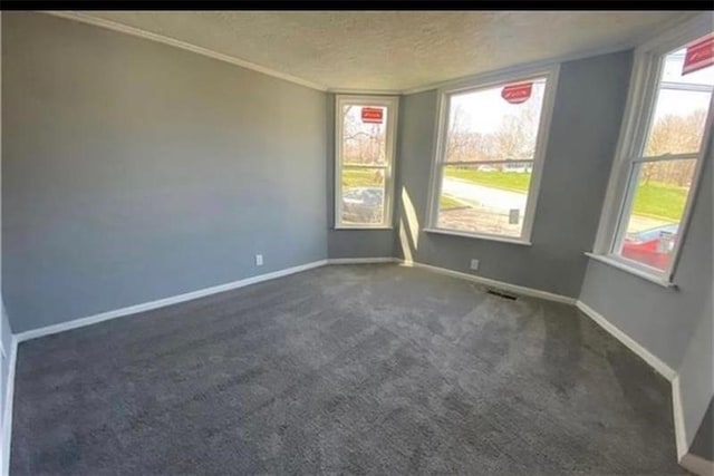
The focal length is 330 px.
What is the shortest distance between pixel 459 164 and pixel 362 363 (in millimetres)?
2621

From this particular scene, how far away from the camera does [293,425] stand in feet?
5.34

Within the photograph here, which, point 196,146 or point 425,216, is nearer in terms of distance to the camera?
point 196,146

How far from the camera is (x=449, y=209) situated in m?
4.00

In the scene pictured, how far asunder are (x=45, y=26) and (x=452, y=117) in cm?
350

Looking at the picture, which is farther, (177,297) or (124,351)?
(177,297)

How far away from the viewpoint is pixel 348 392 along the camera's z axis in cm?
187

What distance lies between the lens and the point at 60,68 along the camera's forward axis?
2193 millimetres

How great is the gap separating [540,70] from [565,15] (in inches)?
112

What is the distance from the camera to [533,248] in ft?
11.0

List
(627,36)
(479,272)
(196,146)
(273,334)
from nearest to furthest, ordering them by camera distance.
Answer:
(627,36), (273,334), (196,146), (479,272)

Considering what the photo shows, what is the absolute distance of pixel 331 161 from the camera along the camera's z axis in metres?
4.09

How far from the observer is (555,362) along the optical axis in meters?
2.21

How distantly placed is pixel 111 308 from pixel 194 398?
1451 millimetres

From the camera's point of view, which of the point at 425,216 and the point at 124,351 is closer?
the point at 124,351

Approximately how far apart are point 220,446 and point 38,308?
1.93m

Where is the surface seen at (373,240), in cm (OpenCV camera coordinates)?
(22, 3, 441)

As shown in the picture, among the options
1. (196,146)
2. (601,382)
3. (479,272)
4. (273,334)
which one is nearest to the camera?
(601,382)

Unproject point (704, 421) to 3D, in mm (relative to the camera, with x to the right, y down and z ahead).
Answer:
(1498, 794, 1419)

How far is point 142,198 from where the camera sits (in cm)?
270

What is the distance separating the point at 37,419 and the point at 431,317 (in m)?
2.55

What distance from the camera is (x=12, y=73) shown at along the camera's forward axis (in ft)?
6.66

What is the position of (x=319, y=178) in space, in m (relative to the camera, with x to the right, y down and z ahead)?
(-0.46, -0.73, 4.07)
